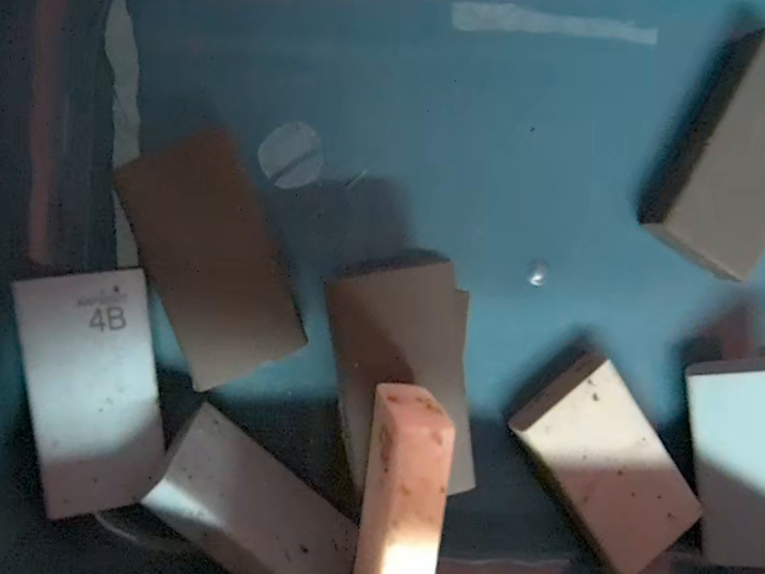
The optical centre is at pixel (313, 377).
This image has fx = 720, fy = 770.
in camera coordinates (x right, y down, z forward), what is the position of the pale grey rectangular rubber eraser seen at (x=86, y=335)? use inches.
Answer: (-1.7, -0.3, 5.5)
